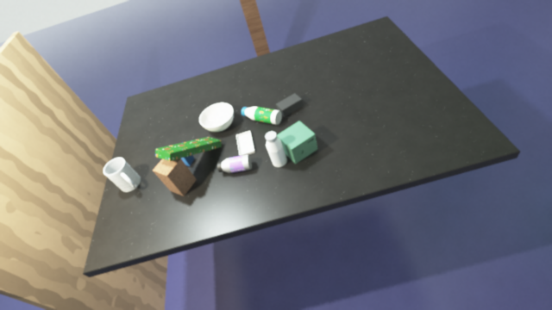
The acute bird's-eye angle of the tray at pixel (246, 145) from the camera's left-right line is 78 degrees.
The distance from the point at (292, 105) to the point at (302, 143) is 210 mm.
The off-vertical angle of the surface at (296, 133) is 90 degrees.
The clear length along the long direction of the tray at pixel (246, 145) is 88 mm.
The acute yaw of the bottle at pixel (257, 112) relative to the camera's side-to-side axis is 27 degrees.
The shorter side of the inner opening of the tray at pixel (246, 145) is 44 mm.
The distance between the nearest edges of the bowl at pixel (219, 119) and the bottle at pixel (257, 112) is 27 mm.
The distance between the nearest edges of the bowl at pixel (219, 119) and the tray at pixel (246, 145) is 46 mm.
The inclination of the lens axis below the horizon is 48 degrees.
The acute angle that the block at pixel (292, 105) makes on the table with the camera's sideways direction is 31 degrees.
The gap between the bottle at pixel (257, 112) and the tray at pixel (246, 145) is 46 mm.
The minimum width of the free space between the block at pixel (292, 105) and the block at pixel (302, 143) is 113 mm.
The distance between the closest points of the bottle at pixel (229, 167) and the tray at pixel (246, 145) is 26 mm.
